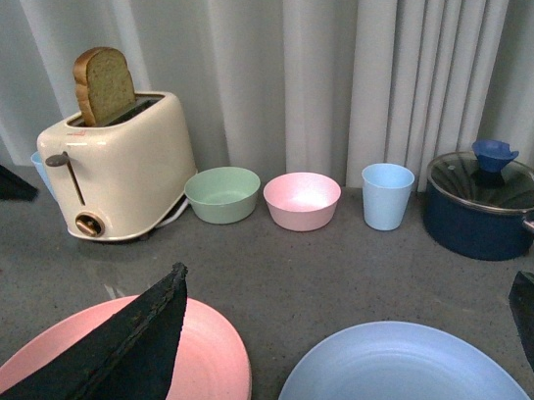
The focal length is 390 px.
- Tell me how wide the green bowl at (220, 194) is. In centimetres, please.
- 10.8 cm
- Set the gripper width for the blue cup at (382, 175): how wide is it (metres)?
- 0.063 m
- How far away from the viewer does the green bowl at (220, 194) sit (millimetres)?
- 649 mm
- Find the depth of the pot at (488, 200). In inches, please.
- 19.5 in
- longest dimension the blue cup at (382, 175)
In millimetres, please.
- 101 mm
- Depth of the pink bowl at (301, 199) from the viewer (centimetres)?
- 63.3 cm
